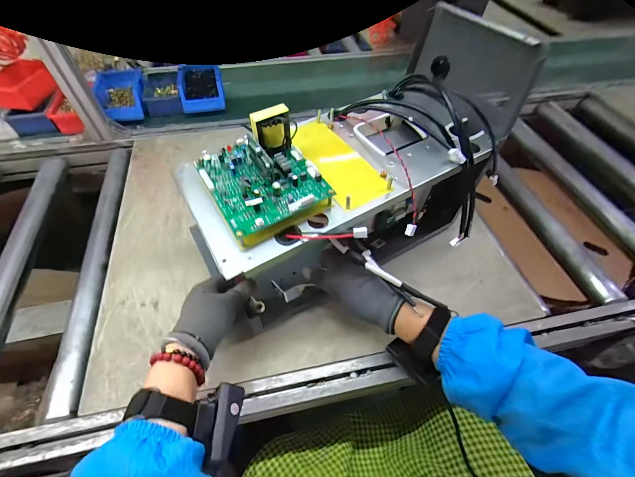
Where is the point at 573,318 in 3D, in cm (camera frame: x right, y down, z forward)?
(40.6, 12.8, 49.2)

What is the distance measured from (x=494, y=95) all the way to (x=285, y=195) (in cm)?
32.0

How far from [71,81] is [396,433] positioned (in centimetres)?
95.4

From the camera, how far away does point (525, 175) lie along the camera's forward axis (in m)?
0.875

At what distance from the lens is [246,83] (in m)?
0.879

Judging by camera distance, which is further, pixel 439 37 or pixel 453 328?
pixel 439 37

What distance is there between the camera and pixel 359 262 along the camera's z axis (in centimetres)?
40.3

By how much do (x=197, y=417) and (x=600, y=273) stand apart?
678 millimetres

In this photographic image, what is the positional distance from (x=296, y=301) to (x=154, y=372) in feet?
0.776

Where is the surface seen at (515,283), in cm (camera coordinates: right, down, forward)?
(33.4, 7.6, 52.1)

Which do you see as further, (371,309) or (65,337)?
(65,337)

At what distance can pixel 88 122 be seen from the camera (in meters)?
0.663

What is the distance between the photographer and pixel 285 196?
1.138 feet

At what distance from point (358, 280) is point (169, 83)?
79.1 cm

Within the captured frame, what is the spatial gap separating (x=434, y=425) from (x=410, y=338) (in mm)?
286

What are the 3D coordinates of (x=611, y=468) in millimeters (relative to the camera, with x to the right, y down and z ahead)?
(219, 172, 231)

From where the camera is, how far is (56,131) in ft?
2.358

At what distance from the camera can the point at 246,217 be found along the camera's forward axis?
0.328m

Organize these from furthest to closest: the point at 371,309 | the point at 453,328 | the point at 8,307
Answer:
1. the point at 8,307
2. the point at 371,309
3. the point at 453,328

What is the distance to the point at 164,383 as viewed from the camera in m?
0.281

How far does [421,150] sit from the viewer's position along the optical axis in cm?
44.7

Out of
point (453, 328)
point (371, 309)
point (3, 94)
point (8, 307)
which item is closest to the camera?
point (453, 328)

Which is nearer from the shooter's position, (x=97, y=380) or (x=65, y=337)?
(x=97, y=380)
